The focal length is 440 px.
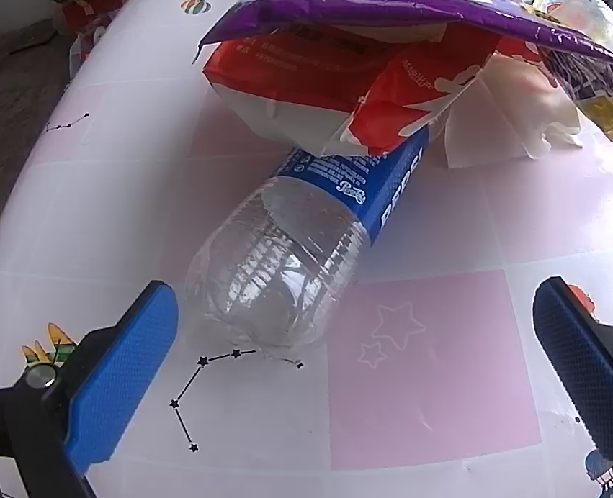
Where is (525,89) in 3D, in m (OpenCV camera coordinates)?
(0.146, -0.103, 0.255)

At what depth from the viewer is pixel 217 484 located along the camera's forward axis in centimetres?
18.0

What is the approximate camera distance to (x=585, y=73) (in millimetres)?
115

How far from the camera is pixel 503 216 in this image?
0.238m

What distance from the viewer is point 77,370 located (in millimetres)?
78

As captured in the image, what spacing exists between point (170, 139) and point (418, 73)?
0.697 feet

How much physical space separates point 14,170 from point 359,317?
129.4cm

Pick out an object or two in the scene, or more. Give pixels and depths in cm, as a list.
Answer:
- bottle [296,252]: 17.6 cm
- table [426,424]: 18.4 cm

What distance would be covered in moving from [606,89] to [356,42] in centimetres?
9.9

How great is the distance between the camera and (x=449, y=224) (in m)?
0.240

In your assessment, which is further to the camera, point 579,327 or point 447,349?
point 447,349

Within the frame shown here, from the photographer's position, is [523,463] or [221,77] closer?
[523,463]

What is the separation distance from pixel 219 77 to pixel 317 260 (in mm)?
103

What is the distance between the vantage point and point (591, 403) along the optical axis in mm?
75

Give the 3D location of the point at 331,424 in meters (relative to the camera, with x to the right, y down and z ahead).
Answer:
(0.010, 0.081, 0.191)

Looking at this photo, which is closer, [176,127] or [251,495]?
[251,495]

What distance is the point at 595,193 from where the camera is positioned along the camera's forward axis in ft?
0.768

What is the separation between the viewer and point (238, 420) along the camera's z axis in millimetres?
197
